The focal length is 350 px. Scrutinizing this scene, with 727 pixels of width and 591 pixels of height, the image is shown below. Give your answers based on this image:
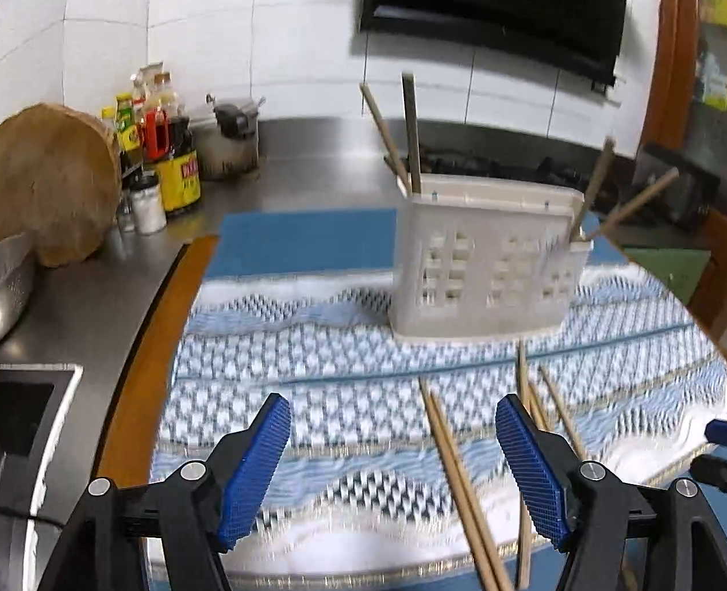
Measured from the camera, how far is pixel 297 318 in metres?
0.36

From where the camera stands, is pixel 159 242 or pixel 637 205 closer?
pixel 637 205

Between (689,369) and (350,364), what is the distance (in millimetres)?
413

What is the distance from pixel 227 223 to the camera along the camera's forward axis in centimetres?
51.8

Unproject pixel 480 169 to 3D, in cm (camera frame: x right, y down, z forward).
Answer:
(28.2, -31.2, 80.1)

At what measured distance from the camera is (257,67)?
0.82 m

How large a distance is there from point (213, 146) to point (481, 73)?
2.660 feet

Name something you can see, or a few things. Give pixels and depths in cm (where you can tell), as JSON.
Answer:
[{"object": "blue patterned cloth", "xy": [303, 350], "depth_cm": 31.8}, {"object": "round wooden board", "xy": [47, 183]}, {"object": "white slotted utensil holder", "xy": [487, 269], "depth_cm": 28.8}, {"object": "pot", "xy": [231, 134], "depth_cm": 68.2}, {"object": "gas hob", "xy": [504, 169]}]

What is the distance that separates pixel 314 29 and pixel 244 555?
1.09 m

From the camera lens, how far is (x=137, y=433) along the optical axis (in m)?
0.24

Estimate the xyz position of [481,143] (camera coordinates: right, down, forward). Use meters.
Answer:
(0.371, -0.493, 1.021)

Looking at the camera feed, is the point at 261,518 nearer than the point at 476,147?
Yes

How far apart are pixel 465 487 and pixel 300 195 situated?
2.086 ft

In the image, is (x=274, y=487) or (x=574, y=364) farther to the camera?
(x=574, y=364)

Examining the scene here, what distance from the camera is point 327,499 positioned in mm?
210

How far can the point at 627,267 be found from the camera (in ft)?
1.56

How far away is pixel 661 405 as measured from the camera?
0.26m

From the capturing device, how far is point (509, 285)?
298 millimetres
